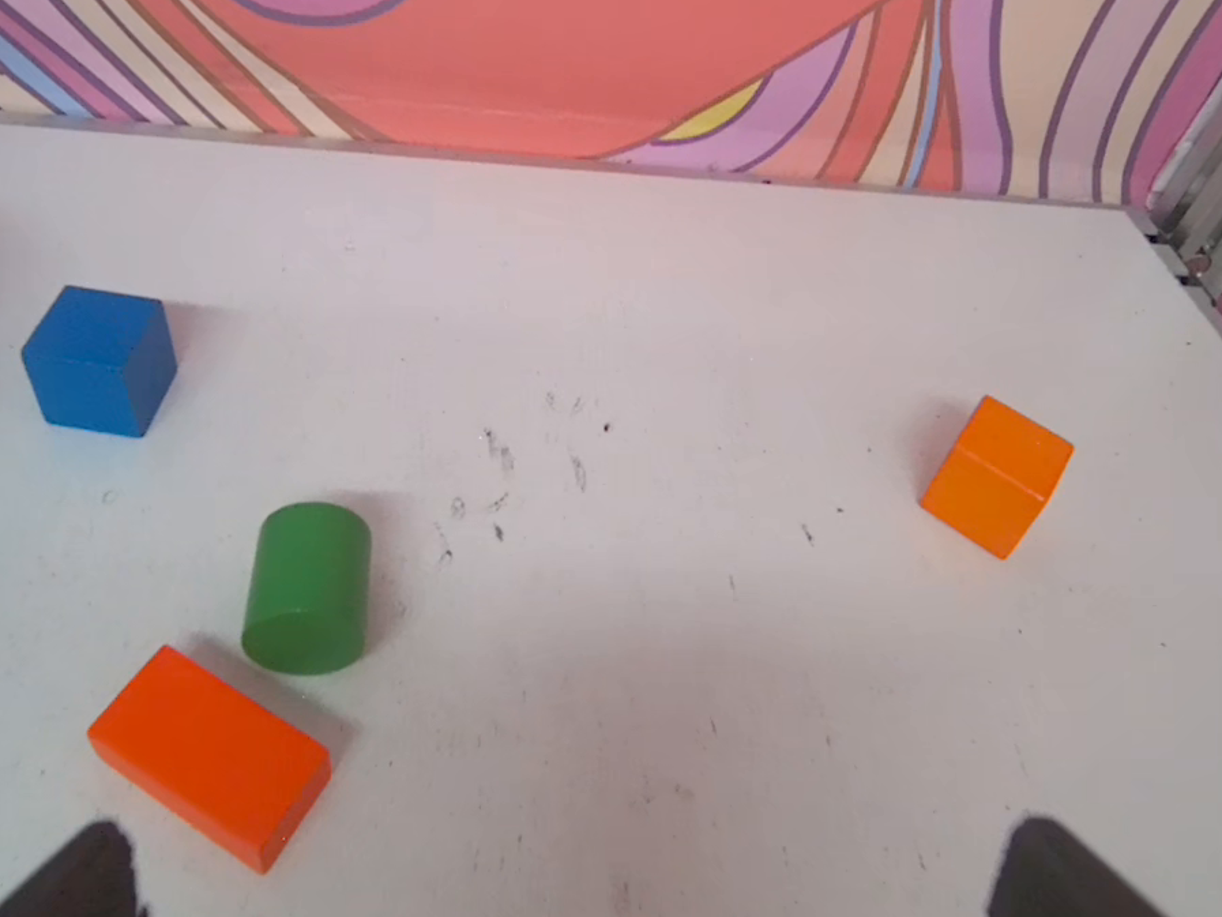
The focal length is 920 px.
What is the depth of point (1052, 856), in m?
0.09
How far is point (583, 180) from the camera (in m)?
0.41
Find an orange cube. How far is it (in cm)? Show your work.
Location: (1003, 466)
Opposite edges: (963, 534), (1032, 421)
Size in pixels = sqrt((1032 - 963)^2 + (534 - 421)^2) = 132 px
Physical size: about 4.0 cm
Depth = focal length * physical size / size in pixels = 920 * 4.0 / 132 = 27.9 cm
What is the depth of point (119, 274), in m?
0.33
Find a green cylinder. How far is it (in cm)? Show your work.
Location: (312, 551)
Opposite edges: (250, 584), (367, 592)
Size in pixels = sqrt((367 - 250)^2 + (592 - 584)^2) = 117 px
Physical size: about 2.8 cm
Depth = focal length * physical size / size in pixels = 920 * 2.8 / 117 = 22.0 cm
